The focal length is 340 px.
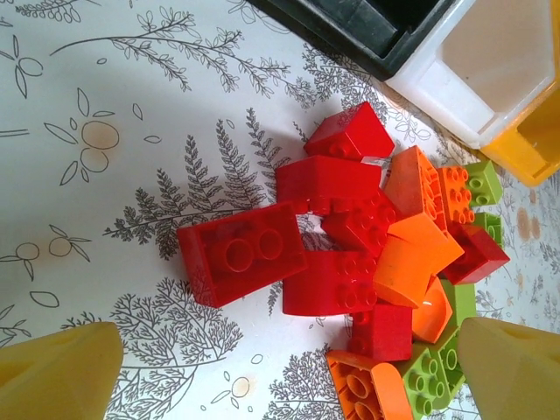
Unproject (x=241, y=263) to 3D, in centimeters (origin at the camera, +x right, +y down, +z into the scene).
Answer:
(-1.6, 2.1, 13.6)

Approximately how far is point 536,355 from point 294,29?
0.631ft

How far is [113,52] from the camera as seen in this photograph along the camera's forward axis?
0.135 meters

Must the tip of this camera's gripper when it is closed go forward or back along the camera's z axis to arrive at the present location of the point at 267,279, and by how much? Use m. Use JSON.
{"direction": "forward", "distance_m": 0.047}

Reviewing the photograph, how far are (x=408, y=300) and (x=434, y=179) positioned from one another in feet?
0.308

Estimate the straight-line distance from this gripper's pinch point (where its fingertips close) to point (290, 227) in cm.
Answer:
6.3

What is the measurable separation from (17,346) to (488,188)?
0.298 m

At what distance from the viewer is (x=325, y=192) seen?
0.155 m

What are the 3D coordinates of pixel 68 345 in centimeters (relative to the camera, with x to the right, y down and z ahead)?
(-4.8, 3.0, 7.6)

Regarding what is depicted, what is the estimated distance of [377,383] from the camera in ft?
0.538

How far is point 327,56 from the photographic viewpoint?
21.4 cm

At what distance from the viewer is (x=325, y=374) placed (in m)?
0.184

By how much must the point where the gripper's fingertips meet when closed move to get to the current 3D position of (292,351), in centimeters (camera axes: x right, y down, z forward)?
(0.3, 3.7, 7.9)

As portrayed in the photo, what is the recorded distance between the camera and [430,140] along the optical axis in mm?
279

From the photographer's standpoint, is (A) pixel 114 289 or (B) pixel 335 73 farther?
(B) pixel 335 73

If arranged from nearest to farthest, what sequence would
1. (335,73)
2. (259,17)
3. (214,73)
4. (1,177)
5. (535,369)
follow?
(535,369) < (1,177) < (214,73) < (259,17) < (335,73)

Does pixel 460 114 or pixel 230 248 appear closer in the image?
pixel 230 248

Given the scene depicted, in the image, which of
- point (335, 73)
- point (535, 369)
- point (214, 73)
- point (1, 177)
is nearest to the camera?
point (535, 369)

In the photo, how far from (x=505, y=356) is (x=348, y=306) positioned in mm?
93

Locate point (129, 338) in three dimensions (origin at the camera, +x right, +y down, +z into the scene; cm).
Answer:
(-5.8, 4.8, 12.7)

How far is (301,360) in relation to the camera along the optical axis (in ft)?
0.575

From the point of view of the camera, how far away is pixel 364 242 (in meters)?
0.186

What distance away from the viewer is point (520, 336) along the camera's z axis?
78 millimetres

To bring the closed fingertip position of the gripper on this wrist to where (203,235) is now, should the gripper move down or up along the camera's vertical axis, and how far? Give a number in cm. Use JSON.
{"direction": "up", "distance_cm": 2.5}

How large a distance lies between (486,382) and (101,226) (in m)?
0.130

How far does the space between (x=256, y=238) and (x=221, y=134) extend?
55 millimetres

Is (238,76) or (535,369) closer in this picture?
(535,369)
